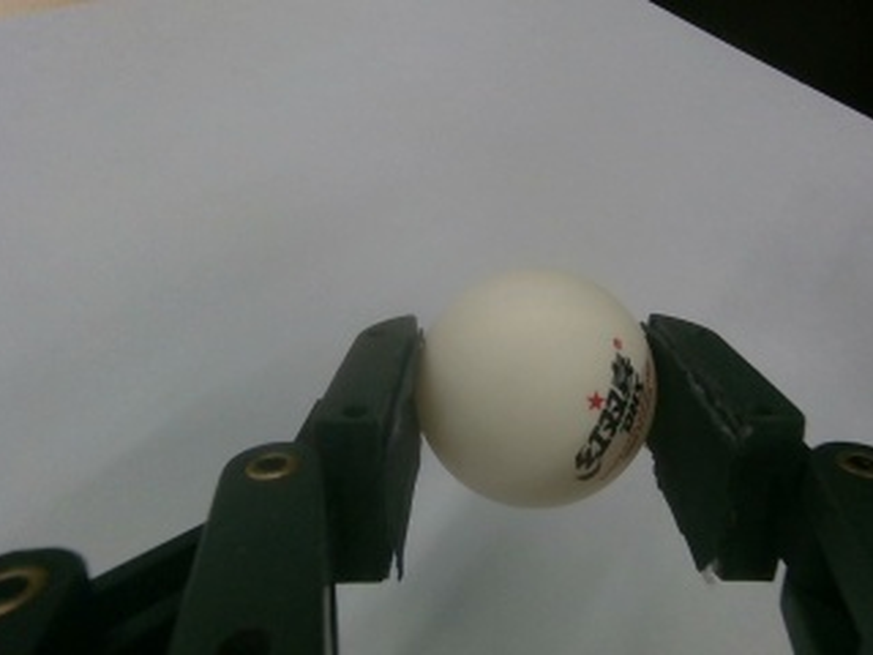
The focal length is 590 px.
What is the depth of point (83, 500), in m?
0.144
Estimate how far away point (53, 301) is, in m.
0.175
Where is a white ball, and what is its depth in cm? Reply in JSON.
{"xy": [536, 375], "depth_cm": 7.1}
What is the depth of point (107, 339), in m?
0.171
